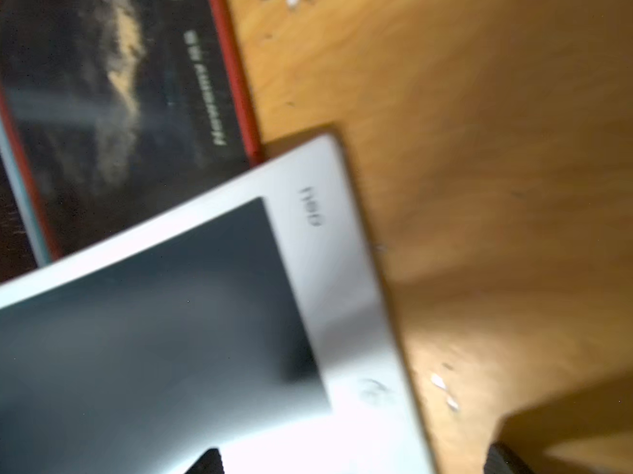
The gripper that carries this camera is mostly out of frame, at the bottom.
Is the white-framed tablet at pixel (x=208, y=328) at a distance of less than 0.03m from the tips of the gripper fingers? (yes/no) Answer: No
